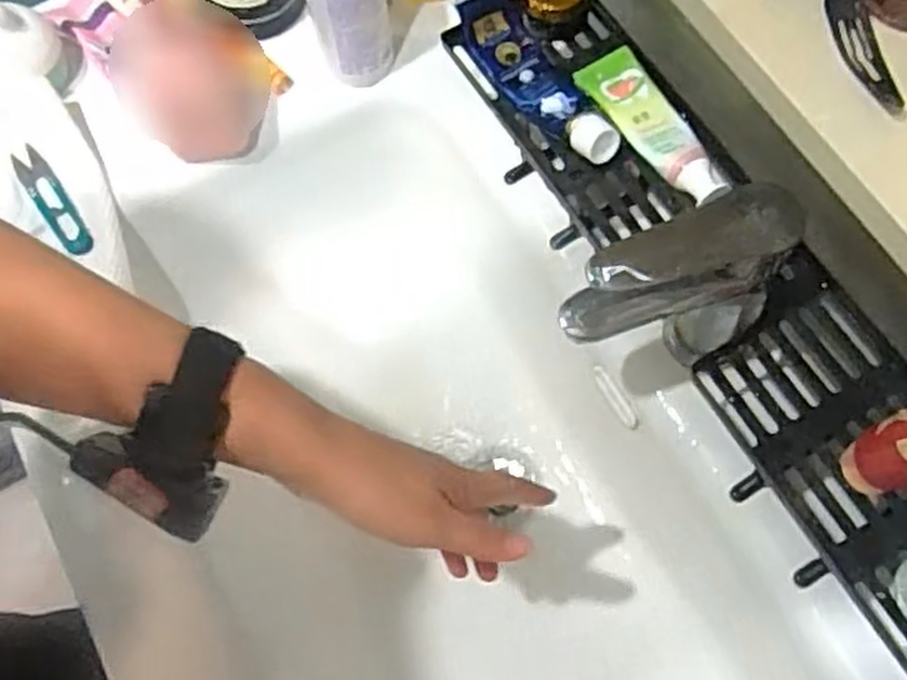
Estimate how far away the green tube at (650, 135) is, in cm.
55.4
